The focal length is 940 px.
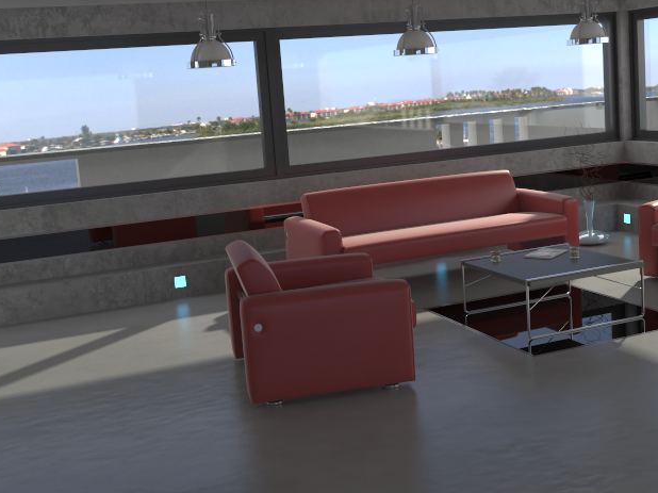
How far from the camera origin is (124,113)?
8935mm

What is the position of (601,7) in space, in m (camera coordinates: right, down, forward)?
(3.09, -2.71, 10.53)

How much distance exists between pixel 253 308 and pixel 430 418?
121cm

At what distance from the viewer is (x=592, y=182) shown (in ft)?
32.4

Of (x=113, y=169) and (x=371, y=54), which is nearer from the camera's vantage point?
(x=113, y=169)

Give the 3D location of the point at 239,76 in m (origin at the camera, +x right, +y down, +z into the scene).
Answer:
(-0.88, -1.68, 9.28)

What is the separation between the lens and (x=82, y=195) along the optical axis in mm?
8844

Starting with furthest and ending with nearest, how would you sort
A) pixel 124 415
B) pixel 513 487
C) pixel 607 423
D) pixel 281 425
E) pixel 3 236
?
pixel 3 236
pixel 124 415
pixel 281 425
pixel 607 423
pixel 513 487

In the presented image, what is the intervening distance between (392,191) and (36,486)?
16.3 ft

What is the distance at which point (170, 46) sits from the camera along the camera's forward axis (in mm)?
8997

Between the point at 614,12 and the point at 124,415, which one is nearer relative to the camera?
the point at 124,415

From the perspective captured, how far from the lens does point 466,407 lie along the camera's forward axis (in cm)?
546

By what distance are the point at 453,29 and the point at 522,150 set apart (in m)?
1.59

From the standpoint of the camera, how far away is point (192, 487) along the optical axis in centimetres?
469

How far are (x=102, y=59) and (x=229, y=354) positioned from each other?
343 cm

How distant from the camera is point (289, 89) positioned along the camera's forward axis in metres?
9.49

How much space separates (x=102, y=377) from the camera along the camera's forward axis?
6.60m

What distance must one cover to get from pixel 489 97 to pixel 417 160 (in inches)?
44.6

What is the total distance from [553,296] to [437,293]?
1028 millimetres

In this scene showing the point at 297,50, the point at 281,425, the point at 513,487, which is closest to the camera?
the point at 513,487

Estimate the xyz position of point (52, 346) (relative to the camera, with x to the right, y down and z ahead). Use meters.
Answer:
(-2.16, 0.78, 7.52)

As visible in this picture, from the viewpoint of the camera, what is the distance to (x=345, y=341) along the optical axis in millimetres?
5721

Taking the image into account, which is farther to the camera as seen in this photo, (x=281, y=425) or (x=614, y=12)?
(x=614, y=12)
